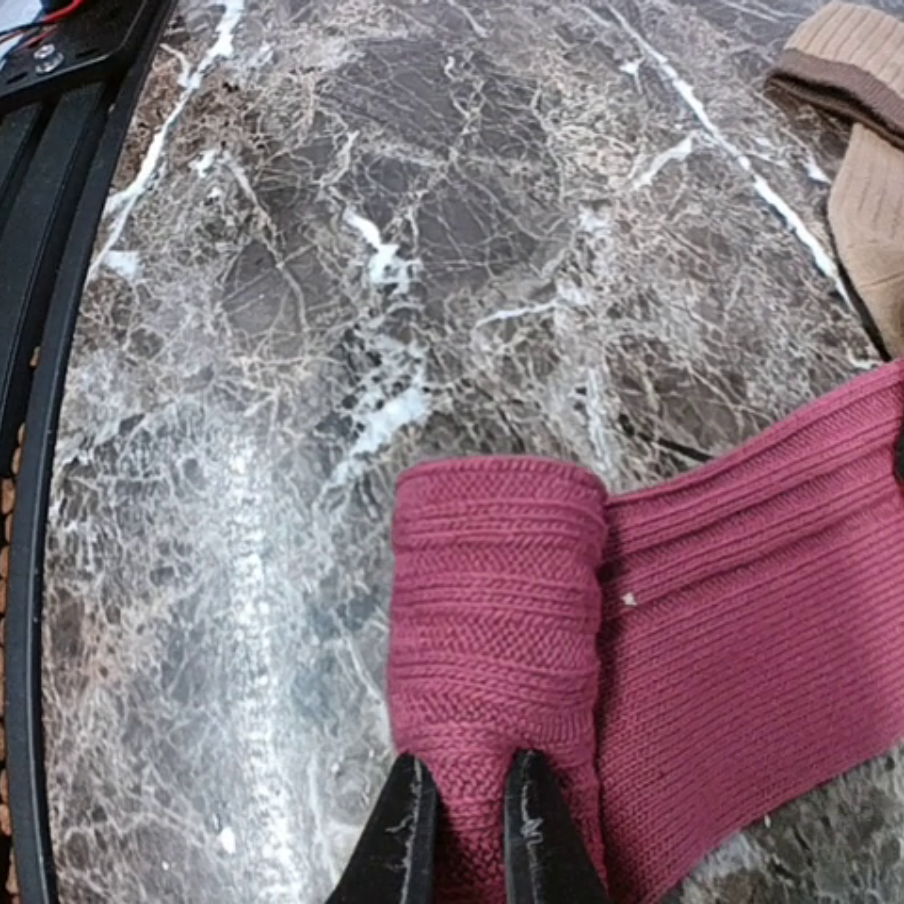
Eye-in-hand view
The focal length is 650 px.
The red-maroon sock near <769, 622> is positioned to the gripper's right.
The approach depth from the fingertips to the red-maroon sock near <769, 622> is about 2 centimeters.
